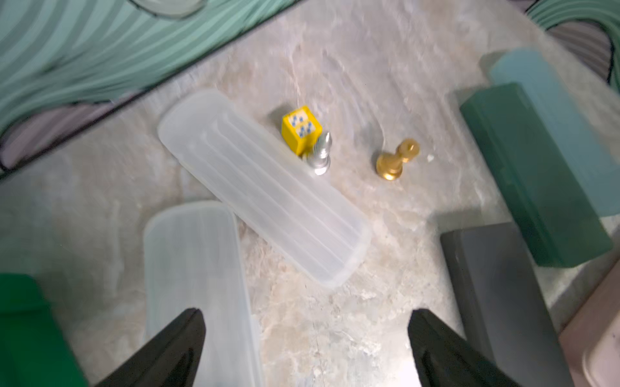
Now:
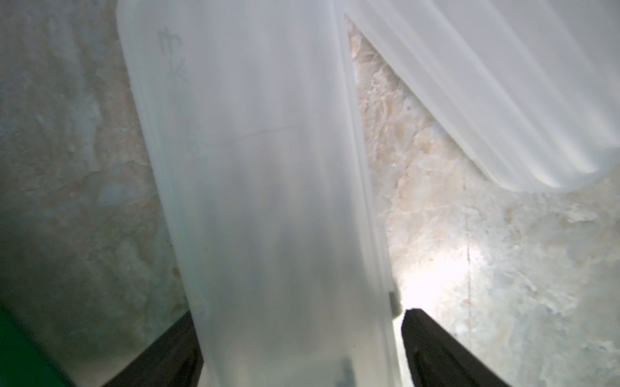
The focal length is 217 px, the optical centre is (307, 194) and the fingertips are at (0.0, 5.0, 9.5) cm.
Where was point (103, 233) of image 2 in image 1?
[111, 332]
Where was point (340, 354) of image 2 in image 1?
out of view
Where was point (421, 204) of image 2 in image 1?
[285, 298]
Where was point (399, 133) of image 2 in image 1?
[270, 263]
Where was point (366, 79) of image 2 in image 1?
[253, 241]
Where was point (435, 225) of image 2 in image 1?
[293, 309]
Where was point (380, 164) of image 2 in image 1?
[262, 279]
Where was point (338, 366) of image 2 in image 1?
out of view
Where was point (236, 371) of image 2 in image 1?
out of view
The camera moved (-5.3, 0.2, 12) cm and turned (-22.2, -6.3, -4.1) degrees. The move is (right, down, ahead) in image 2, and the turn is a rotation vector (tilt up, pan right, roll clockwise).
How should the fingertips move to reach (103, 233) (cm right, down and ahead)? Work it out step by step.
Same point in image 1: (111, 332)
Lens distortion: small
With the camera's turn undone = (111, 332) rotated by (22.2, 6.3, 4.1) degrees = (167, 217)
Parallax in x = 167 − 103 = 64 px
Pixels from centre = 167 − 307 = -140 px
Depth = (focal length × move right − pixels from centre × move ahead) ÷ parallax = (217 × (-5.3) − (-140) × 12) ÷ 64 = (-1150.1 − (-1680)) ÷ 64 = 529.9 ÷ 64 = 8.3 cm
Right of the camera = (x − centre x) × depth ÷ focal length = (103 − 307) × 8.3 ÷ 217 = -7.8 cm
Down from the camera = (y − centre y) × depth ÷ focal length = (233 − 194) × 8.3 ÷ 217 = 1.5 cm
Offset = (right, down, depth) − fingertips = (-7.8, 1.5, 8.3) − (0.0, 5.0, 9.5) = (-7.8, -3.5, -1.2) cm
Would closing now pinch that exact spot? no
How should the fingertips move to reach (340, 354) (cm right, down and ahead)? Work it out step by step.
Same point in image 1: out of view, so can't triangulate
Estimated depth ≈ 9.8 cm
Right of the camera ≈ 1.5 cm
Down from the camera ≈ 6.7 cm
Offset = (right, down, depth) − fingertips = (1.5, 6.7, 9.8) − (0.0, 5.0, 9.5) = (1.5, 1.7, 0.3) cm
Would closing now pinch that exact spot? maybe
